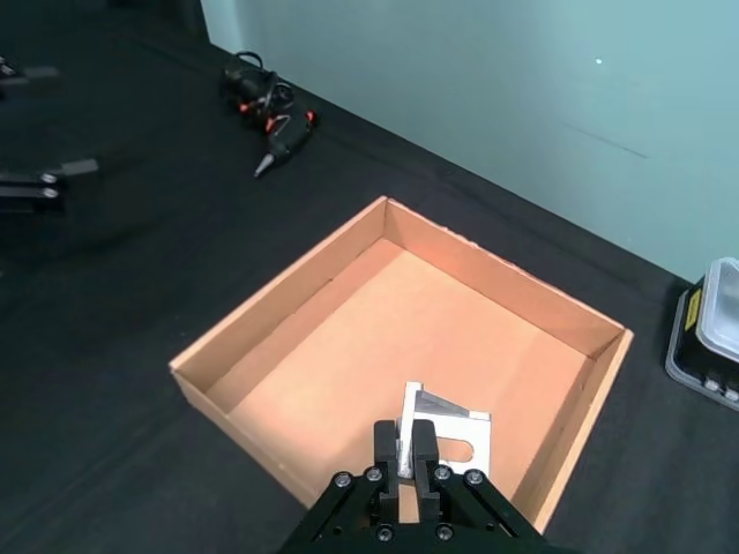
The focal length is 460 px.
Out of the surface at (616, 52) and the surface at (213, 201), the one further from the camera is the surface at (616, 52).
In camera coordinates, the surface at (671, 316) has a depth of 35cm.
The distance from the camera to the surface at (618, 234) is 68cm.
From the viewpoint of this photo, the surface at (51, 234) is 36cm away.
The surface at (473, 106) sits 71cm from the camera.
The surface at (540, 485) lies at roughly 24cm from the camera.
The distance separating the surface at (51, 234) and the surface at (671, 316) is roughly 49cm.
